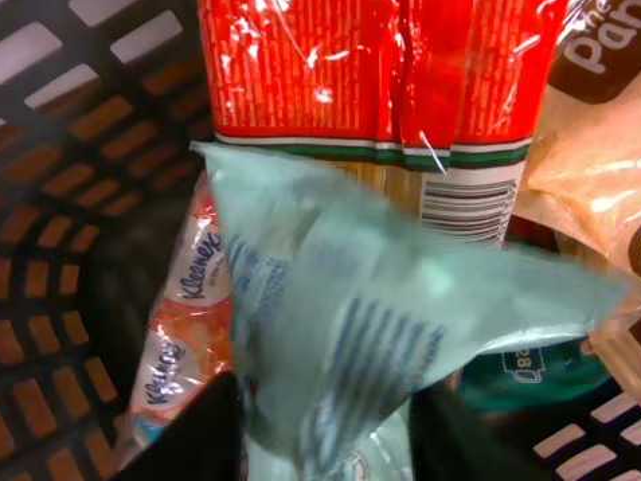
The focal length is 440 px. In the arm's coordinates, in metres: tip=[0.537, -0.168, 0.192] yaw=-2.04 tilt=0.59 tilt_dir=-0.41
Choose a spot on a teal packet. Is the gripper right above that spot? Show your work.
Teal packet: pixel (333, 341)
Where the gripper would land: (331, 394)
Gap right in the picture ≈ 0.001 m
Gap up in the picture ≈ 0.013 m
Picture right, in the arm's axes = (cos(yaw), sin(yaw)) = (cos(-2.04), sin(-2.04)) = (-0.452, -0.892)
Picture up, in the arm's axes = (-sin(yaw), cos(yaw)) = (0.892, -0.452)
Move = gap right × picture right + gap up × picture up = 0.001 × (-0.452, -0.892) + 0.013 × (0.892, -0.452) = (0.011, -0.007) m
New position = tip + move = (0.537, -0.168) + (0.011, -0.007) = (0.548, -0.175) m
Length of the move = √(0.011² + (-0.007)²) = 0.013 m
Lined up (within 0.02 m)? 0.013 < 0.02, so yes
